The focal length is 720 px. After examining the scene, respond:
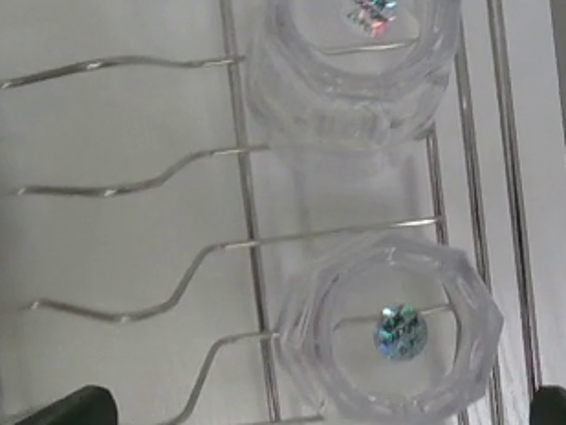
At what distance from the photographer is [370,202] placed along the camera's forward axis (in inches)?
10.19

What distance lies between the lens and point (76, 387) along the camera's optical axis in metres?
0.260

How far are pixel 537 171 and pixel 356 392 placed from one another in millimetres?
126

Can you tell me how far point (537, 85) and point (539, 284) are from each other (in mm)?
72

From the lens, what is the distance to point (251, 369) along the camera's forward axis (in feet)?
0.839

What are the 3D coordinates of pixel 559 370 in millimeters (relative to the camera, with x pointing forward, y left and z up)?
(250, -101, -57)

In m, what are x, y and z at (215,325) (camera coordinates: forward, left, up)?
(0.258, 0.024, -0.041)

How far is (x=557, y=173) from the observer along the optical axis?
0.256 meters

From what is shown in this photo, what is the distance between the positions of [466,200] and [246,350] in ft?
0.314

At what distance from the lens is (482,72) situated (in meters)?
0.260

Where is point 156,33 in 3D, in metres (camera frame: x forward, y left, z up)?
(0.269, 0.044, 0.063)

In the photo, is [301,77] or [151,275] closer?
[301,77]

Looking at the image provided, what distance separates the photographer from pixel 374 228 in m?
0.255

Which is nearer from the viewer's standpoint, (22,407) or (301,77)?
(301,77)

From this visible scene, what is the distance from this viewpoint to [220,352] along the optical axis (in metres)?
0.257

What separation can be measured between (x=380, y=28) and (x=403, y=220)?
0.327 ft

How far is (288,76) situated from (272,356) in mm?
116

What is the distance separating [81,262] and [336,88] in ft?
0.436

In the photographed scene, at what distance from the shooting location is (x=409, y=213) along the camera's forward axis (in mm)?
258

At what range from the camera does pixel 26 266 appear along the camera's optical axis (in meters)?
0.265
